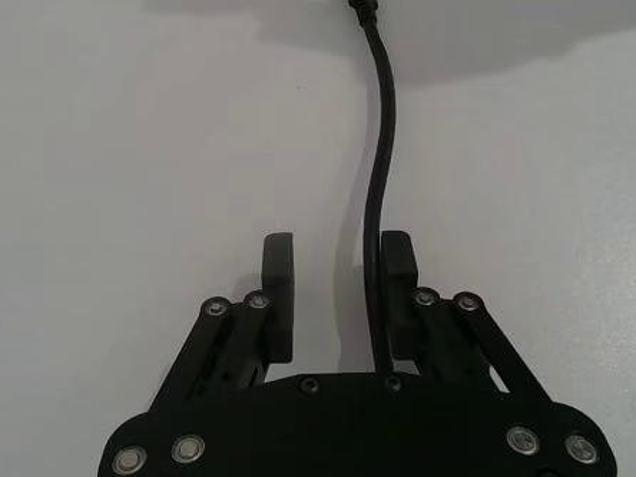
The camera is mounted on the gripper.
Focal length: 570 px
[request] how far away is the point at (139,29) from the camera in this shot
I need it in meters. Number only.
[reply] 0.243
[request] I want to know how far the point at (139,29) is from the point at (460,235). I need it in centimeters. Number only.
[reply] 16.4
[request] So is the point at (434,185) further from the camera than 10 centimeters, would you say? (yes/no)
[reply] Yes
